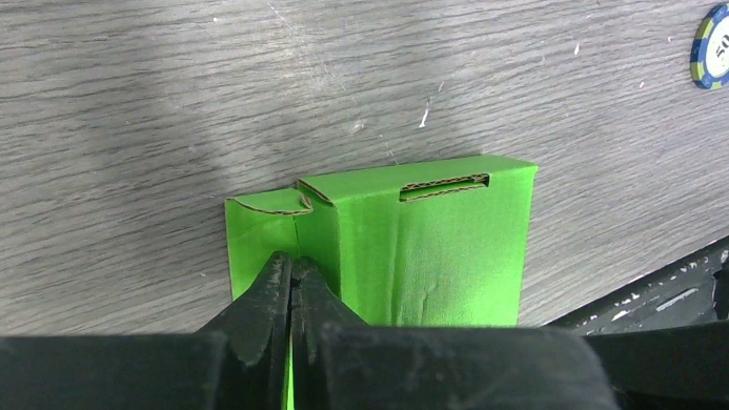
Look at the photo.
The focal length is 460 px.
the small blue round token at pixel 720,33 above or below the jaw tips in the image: Above.
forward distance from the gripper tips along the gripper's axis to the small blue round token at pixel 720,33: 12.0 cm.
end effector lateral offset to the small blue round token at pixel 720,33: Right: 20.3 cm.
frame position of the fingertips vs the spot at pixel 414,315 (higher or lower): Higher.
